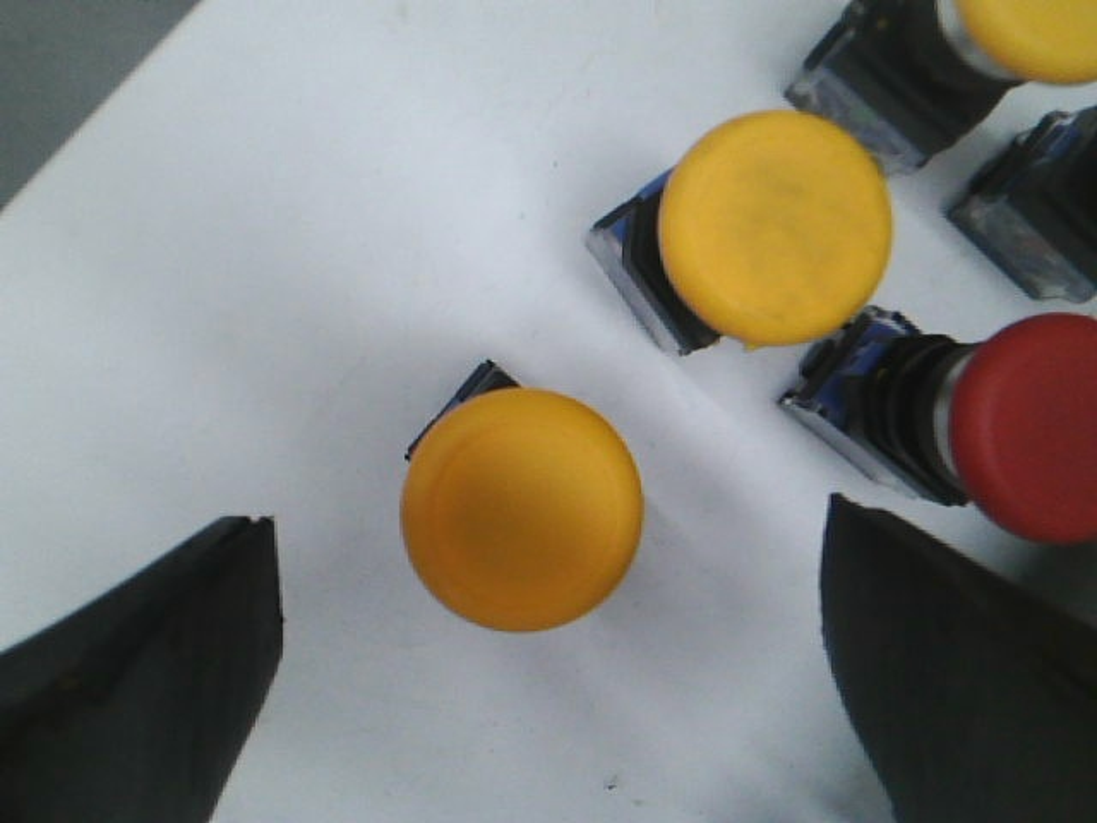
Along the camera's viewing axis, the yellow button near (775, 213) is 13 cm out.
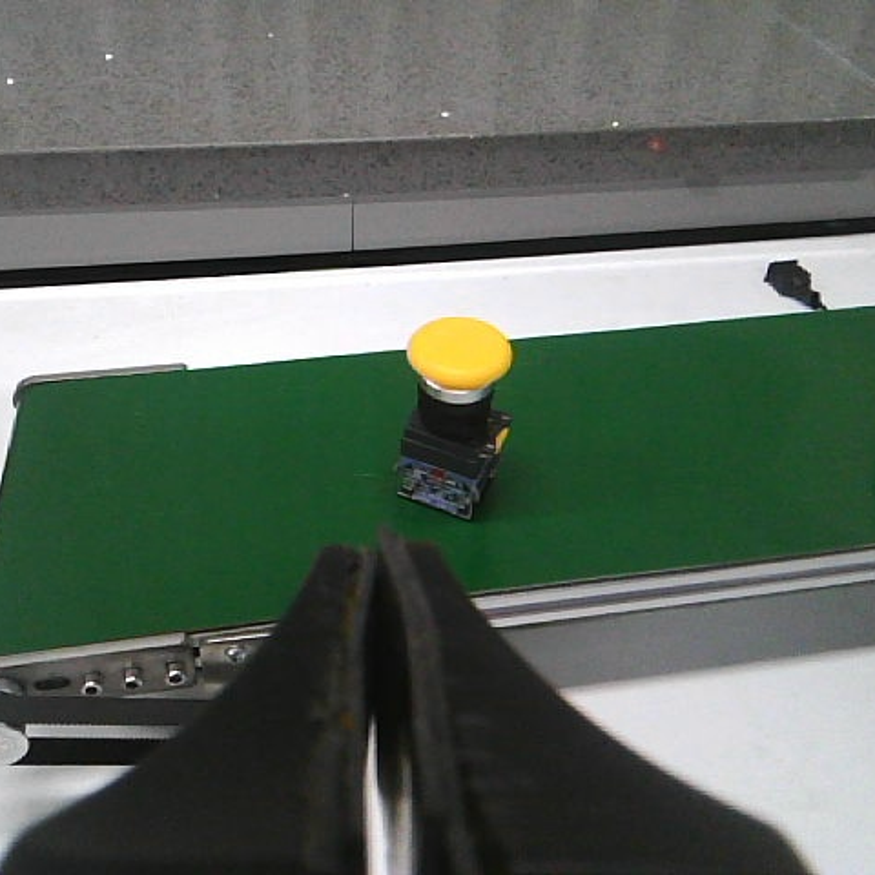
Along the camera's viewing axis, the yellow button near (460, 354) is 32 cm out.
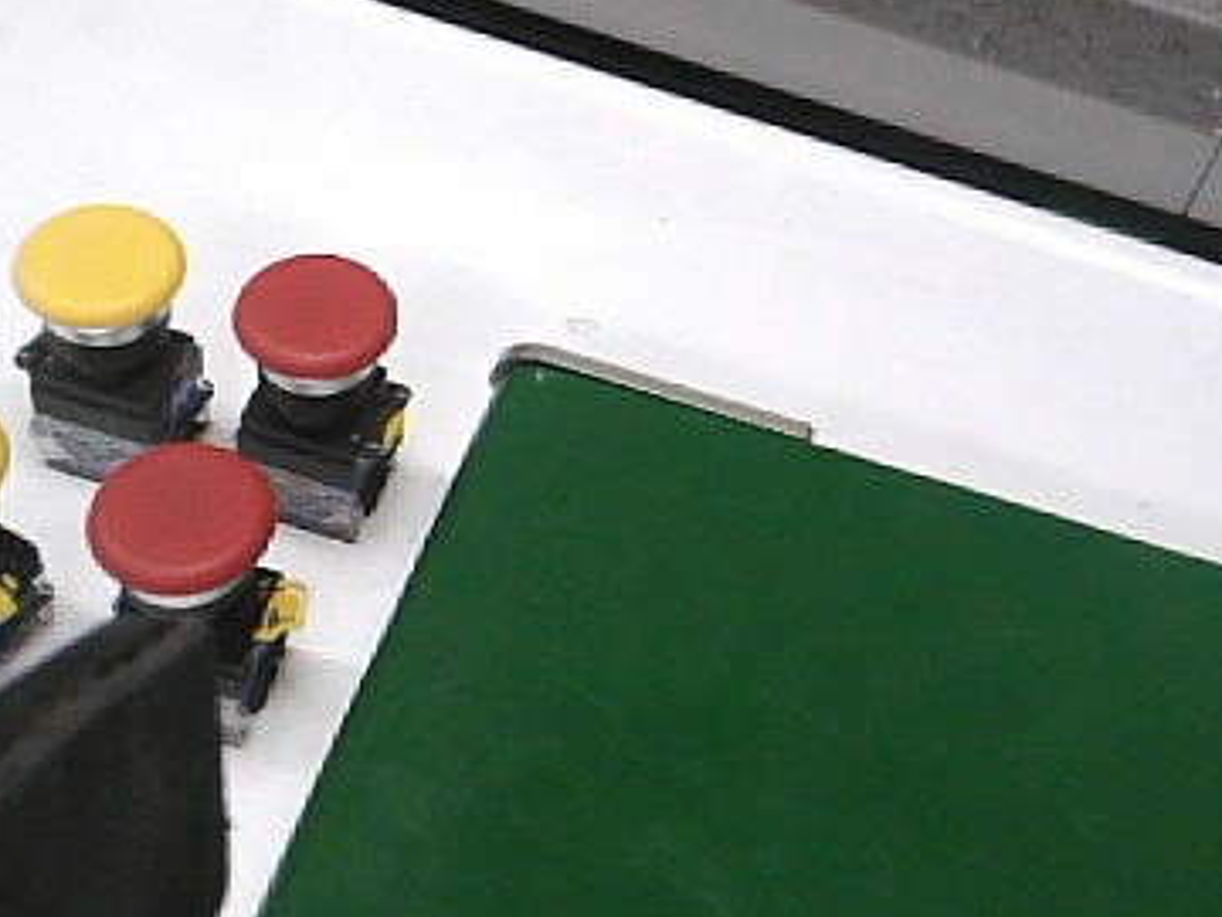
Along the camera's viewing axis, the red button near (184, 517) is 35 cm out.
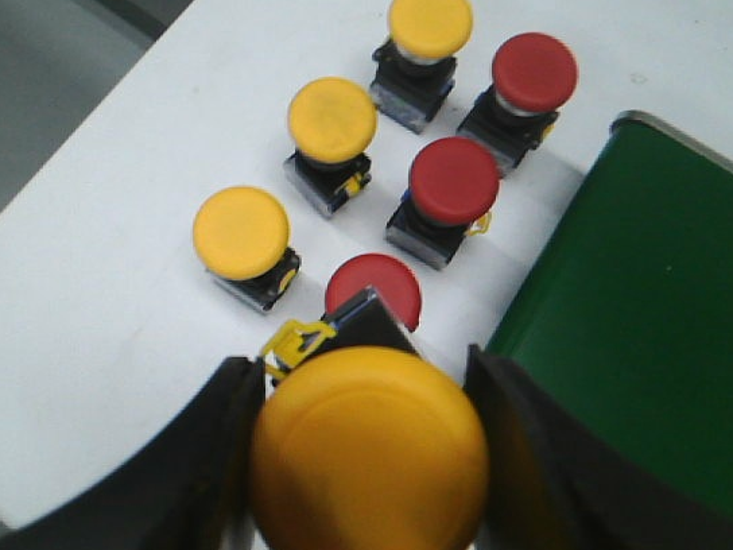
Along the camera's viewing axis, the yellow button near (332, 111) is 28 cm out.
